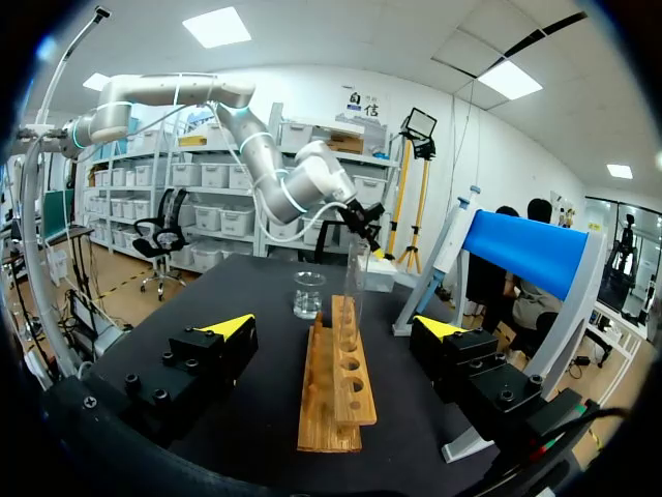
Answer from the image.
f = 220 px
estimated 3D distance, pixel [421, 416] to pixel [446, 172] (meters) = 2.68
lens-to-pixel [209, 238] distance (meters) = 2.32
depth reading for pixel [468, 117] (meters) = 2.05
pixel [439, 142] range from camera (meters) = 2.24
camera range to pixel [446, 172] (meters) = 2.31
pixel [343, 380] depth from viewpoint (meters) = 0.18
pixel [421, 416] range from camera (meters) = 0.20
